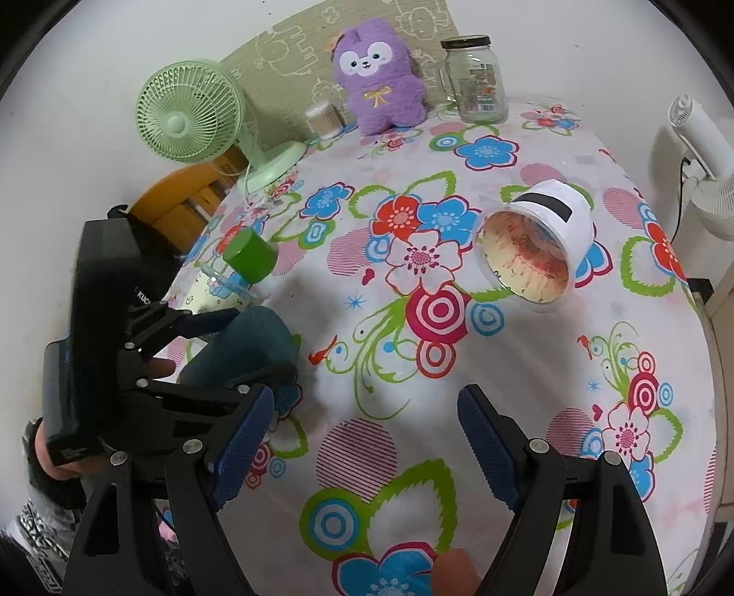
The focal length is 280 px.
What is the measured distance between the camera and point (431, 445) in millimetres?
156

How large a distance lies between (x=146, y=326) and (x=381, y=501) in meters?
0.205

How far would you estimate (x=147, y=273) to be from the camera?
2.572 ft

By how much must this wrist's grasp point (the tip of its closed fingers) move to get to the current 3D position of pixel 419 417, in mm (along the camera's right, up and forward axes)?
(34, -29, 39)

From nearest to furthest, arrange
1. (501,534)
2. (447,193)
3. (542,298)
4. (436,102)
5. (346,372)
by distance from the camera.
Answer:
(501,534) → (542,298) → (346,372) → (447,193) → (436,102)

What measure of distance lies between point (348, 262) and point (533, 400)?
7.80 inches

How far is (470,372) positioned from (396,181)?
0.243m

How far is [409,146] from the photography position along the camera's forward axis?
35.2 centimetres

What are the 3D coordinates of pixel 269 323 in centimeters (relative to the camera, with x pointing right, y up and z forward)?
(-6.9, -0.7, 19.8)

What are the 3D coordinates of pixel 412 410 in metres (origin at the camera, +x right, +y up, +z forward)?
(0.031, -0.062, 0.173)

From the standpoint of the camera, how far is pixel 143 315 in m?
0.170

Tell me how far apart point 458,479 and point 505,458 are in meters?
0.091

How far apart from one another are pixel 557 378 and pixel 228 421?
0.581ft

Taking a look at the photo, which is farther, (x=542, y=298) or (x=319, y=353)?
(x=319, y=353)

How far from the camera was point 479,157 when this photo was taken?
0.926 ft

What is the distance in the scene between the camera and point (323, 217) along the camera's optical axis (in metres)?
0.327

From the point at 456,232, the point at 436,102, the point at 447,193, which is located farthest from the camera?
the point at 436,102

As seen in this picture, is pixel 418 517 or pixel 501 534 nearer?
pixel 501 534

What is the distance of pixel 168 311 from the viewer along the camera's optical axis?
18.7cm

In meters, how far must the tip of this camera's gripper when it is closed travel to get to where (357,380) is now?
0.072

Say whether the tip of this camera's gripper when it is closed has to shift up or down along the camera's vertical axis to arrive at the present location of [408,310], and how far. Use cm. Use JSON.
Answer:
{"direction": "up", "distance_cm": 3.9}

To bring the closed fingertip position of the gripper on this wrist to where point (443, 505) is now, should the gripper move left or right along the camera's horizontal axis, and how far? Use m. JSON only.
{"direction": "right", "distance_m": 0.045}

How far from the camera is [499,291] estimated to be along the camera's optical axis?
19.0cm

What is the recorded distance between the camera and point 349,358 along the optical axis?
212 millimetres

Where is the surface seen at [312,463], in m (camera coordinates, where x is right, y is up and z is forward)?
(-0.037, -0.106, 0.178)

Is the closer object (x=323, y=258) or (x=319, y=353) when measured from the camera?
(x=319, y=353)

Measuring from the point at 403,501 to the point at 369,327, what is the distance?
0.428ft
